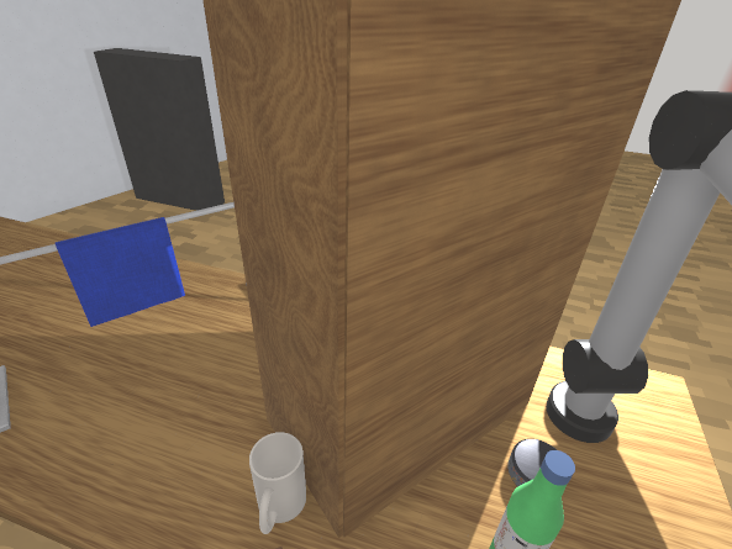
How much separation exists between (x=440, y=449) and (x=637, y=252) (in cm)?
39.5

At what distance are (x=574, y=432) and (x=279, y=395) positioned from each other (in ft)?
1.635

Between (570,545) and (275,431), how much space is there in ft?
1.535

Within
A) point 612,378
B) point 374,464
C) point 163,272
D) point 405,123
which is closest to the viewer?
point 405,123

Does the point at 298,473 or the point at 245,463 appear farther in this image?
the point at 245,463

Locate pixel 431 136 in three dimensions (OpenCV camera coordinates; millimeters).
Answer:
(50, -105, 327)

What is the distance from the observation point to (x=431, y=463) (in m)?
0.659

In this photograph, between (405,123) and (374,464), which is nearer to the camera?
(405,123)

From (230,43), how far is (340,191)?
19.1 cm

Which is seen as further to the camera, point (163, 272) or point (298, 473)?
point (163, 272)

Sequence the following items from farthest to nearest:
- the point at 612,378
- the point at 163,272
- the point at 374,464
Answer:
1. the point at 163,272
2. the point at 612,378
3. the point at 374,464

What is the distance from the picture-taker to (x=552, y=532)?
481 millimetres

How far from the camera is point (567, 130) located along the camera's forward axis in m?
0.430

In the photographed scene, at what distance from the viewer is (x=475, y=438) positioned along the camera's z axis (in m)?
0.723

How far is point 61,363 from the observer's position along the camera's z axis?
2.774 feet

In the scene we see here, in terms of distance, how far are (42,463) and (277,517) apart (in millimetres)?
386

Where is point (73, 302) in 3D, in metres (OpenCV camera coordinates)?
(-0.666, 0.064, 0.994)

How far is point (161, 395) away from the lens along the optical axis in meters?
0.791

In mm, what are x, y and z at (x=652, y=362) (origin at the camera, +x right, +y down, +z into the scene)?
(1270, 388, 1906)

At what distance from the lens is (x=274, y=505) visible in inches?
23.14

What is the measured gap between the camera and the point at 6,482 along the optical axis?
0.651m

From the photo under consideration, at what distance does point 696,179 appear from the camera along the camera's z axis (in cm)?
49.7

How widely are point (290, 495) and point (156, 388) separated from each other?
0.370 m
